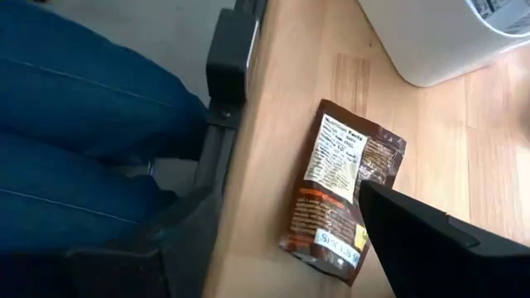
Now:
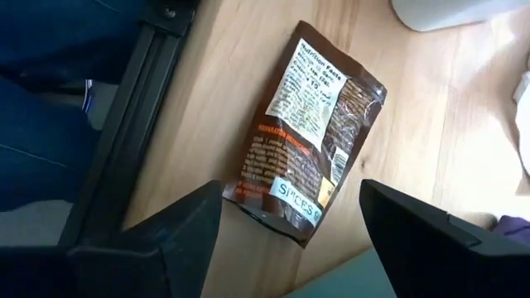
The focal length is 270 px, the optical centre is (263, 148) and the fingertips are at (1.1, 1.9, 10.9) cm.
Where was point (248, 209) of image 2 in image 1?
[299, 255]
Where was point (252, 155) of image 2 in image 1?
[298, 213]
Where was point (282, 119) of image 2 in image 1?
[317, 182]
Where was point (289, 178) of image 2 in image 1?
[328, 228]
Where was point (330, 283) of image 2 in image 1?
out of view
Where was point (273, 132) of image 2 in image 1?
[311, 193]
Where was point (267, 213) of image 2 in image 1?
[314, 258]
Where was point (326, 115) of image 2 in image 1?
[354, 171]
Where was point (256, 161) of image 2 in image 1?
[301, 218]
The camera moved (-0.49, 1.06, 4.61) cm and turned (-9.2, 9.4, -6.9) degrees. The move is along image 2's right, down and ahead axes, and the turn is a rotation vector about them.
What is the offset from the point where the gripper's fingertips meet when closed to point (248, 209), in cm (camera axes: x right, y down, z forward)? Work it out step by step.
Match in image 1: (299, 255)
Lens distortion: small
Corrected for the turn = (299, 255) rotated by (9.2, -9.4, 6.9) degrees = (244, 208)
Parallax in x = 244 - 248 = -4 px, too small to triangulate
Depth ~ 12.5 cm
Right of the camera = (x - centre x) * depth / focal length = (248 - 263) * 12.5 / 270 = -0.7 cm
Down from the camera = (y - centre y) * depth / focal length = (209 - 148) * 12.5 / 270 = 2.8 cm
Offset = (right, down, depth) - fingertips = (-0.7, 2.8, 12.5) - (1.1, 1.9, 10.9) = (-1.8, 0.9, 1.6) cm
Between the fingers? maybe
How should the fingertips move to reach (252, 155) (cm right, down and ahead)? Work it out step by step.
Match in image 1: (298, 213)
Lens distortion: small
Corrected for the turn = (298, 213) rotated by (9.2, -9.4, 6.9) degrees = (248, 169)
Parallax in y = 169 - 155 = 14 px
Pixels from centre = 169 - 148 = 21 px
Depth = (focal length * move down - pixels from centre * move ahead) / parallax = (270 * 1.06 - 21 * 4.61) / 14 = (286.2 - 96.81) / 14 = 189.39 / 14 = 13.5 cm
Right of the camera = (x - centre x) * depth / focal length = (252 - 263) * 13.5 / 270 = -0.6 cm
Down from the camera = (y - centre y) * depth / focal length = (155 - 148) * 13.5 / 270 = 0.3 cm
Offset = (right, down, depth) - fingertips = (-0.6, 0.3, 13.5) - (1.1, 1.9, 10.9) = (-1.7, -1.6, 2.6) cm
Between the fingers? no
